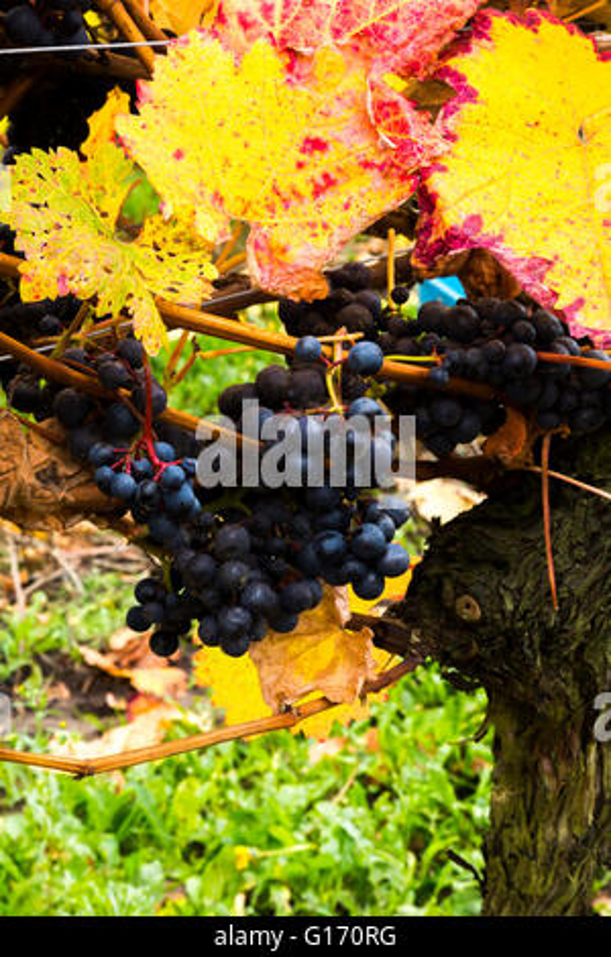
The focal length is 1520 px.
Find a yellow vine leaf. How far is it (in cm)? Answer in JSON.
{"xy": [275, 151], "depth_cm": 57.1}
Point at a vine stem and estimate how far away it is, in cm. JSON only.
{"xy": [288, 345], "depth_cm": 59.4}
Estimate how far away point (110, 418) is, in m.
0.590
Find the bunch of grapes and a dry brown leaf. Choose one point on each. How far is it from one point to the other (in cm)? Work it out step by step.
Bunch of grapes: at (235, 524), depth ≈ 58.4 cm
Dry brown leaf: at (316, 656), depth ≈ 64.0 cm
Difference in the image plane ≈ 6.6 cm
Depth difference = 64.0 − 58.4 = 5.6 cm
Distance = √(difference in the image plane² + depth difference²) = √(6.6² + 5.6²) = 8.7 cm
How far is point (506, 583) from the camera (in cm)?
68.3
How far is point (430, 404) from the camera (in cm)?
63.2
